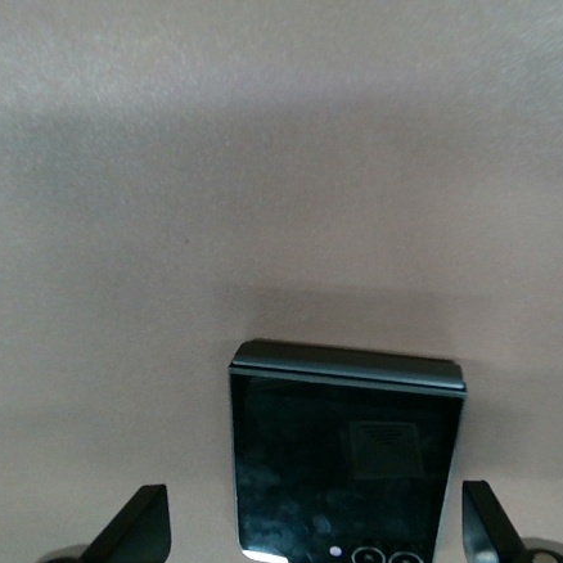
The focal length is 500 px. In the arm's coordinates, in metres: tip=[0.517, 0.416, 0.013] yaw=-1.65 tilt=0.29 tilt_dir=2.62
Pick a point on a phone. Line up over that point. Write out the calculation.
Phone: pixel (346, 458)
Spot straight below the gripper: (316, 491)
Offset right in the image ≈ 0.011 m
Offset up in the image ≈ 0.015 m
Image right, in the arm's axes = (cos(yaw), sin(yaw)) = (cos(-1.65), sin(-1.65)) = (-0.079, -0.997)
Image up, in the arm's axes = (-sin(yaw), cos(yaw)) = (0.997, -0.079)
Move = offset right × image right + offset up × image up = 0.011 × (-0.079, -0.997) + 0.015 × (0.997, -0.079) = (0.014, -0.012) m
Goal = tip + move = (0.517, 0.416) + (0.014, -0.012) = (0.531, 0.404) m
Length of the move = √(0.014² + (-0.012)²) = 0.018 m
Lined up already (within 0.02 m)? 0.018 < 0.02, so yes
